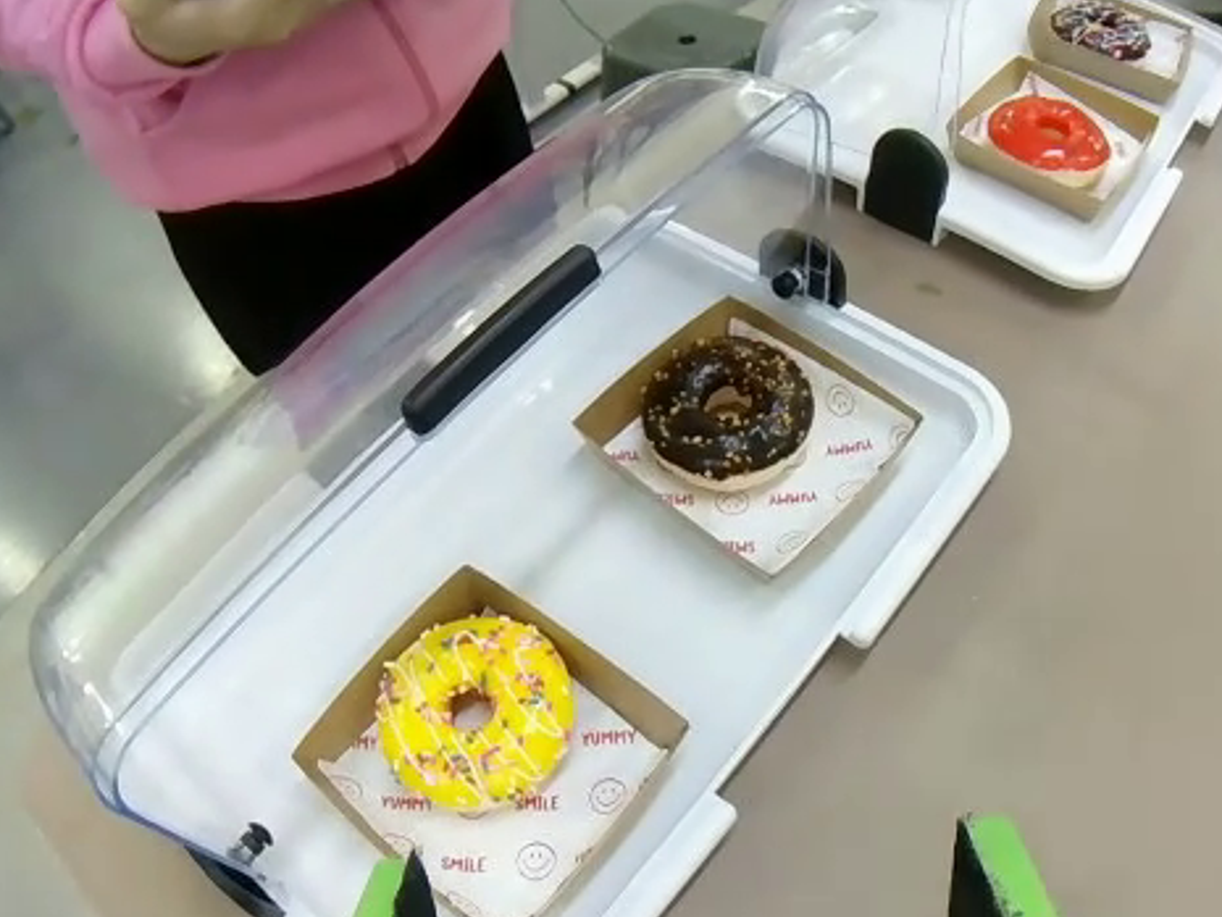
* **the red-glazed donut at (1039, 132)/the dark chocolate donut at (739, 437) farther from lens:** red-glazed donut
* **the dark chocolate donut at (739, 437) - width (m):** 0.09
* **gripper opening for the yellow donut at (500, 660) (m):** 0.09
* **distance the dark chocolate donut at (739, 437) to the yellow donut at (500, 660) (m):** 0.17
